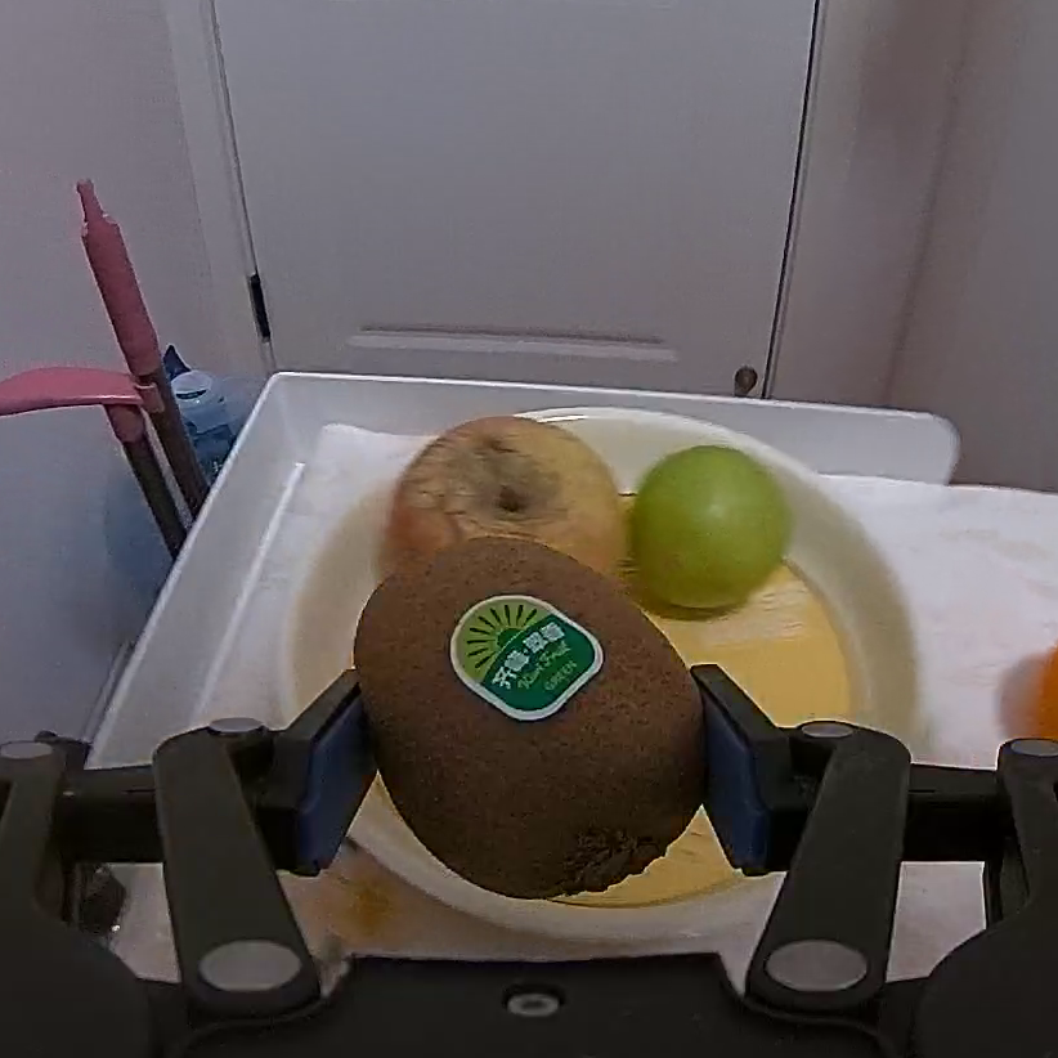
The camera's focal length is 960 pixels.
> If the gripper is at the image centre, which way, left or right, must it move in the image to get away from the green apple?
left
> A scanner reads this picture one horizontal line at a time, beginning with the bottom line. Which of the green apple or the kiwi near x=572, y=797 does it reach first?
the kiwi
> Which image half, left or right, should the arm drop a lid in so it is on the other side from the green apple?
left
